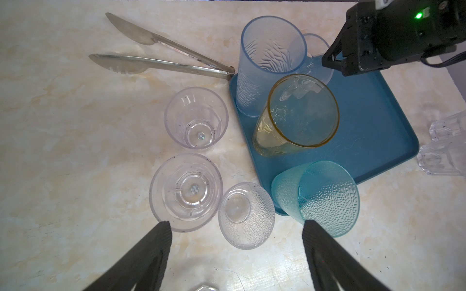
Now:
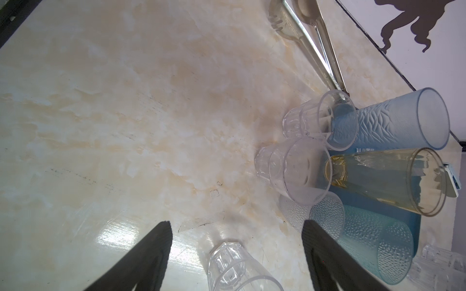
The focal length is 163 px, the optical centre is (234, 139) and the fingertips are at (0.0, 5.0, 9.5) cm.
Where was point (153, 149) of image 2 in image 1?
[66, 268]
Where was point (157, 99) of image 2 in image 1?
[46, 222]
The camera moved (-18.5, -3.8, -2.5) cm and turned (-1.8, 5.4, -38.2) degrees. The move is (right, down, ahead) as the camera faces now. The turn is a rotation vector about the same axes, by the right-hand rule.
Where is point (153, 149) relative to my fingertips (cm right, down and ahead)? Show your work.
Same point in image 1: (66, 268)
Lens distortion: small
Without the rotation = (66, 268) rotated by (1.8, -5.4, 38.2) degrees = (-16, 126)
Parallax in x = -16 - 153 = -169 px
Pixels from centre = -16 - 234 = -250 px
Depth = (focal length * move right - pixels from centre * move ahead) / parallax = (163 * (-18.5) - (-250) * (-2.5)) / (-169) = (-3015.5 - 625) / (-169) = -3640.5 / (-169) = 21.5 cm
Right of the camera = (x - centre x) * depth / focal length = (153 - 234) * 21.5 / 163 = -10.7 cm
Down from the camera = (y - centre y) * depth / focal length = (149 - 139) * 21.5 / 163 = 1.3 cm
Offset = (right, down, depth) - fingertips = (-10.7, 1.3, 21.5) - (0.0, 5.0, 9.5) = (-10.7, -3.7, 12.0) cm
Between the fingers? no
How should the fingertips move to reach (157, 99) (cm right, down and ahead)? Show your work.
Same point in image 1: (46, 222)
Lens distortion: small
Without the rotation = (46, 222) rotated by (1.8, -5.4, 38.2) degrees = (-5, 71)
Parallax in x = -5 - 157 = -162 px
Pixels from centre = -5 - 234 = -239 px
Depth = (focal length * move right - pixels from centre * move ahead) / parallax = (163 * (-18.5) - (-239) * (-2.5)) / (-162) = (-3015.5 - 597.5) / (-162) = -3613 / (-162) = 22.3 cm
Right of the camera ≈ -10.6 cm
Down from the camera ≈ -5.2 cm
Offset = (right, down, depth) - fingertips = (-10.6, -5.2, 22.3) - (0.0, 5.0, 9.5) = (-10.6, -10.2, 12.8) cm
Between the fingers? no
